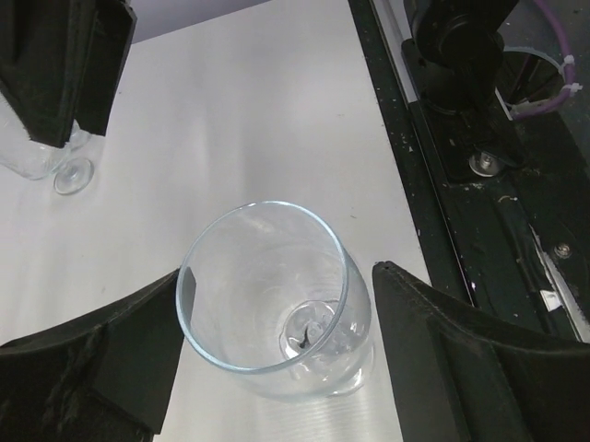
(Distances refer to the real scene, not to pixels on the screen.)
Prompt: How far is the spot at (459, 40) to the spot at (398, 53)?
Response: Looks like 17.9 centimetres.

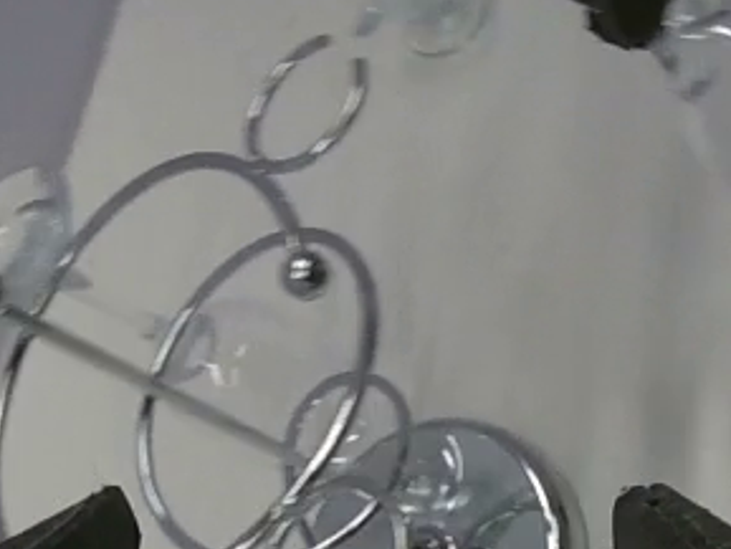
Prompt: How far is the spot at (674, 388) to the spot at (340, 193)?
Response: Looks like 25.5 centimetres.

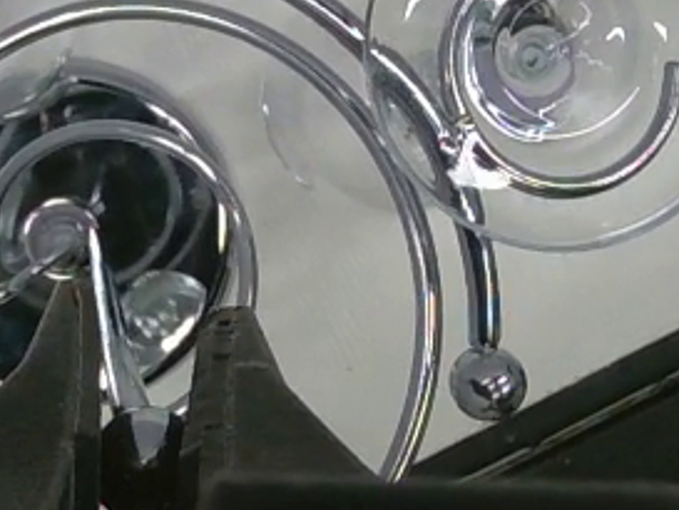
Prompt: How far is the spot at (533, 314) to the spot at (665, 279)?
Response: Looks like 6.7 centimetres.

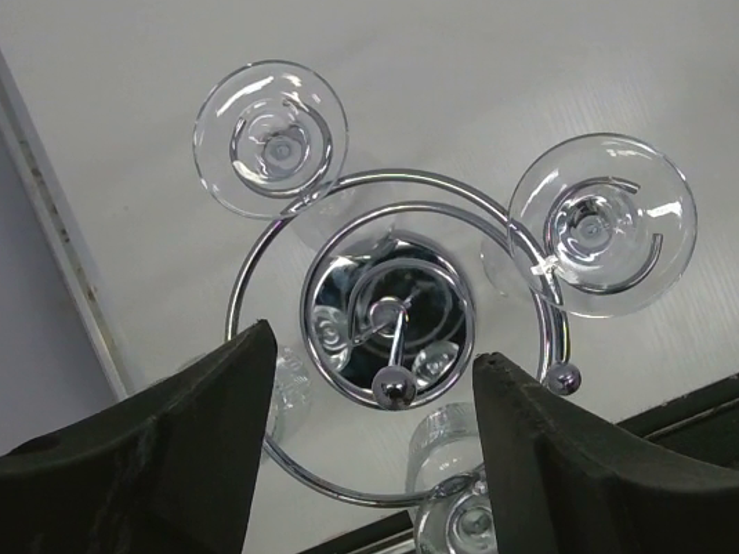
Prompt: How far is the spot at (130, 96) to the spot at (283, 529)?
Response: Looks like 41.3 centimetres.

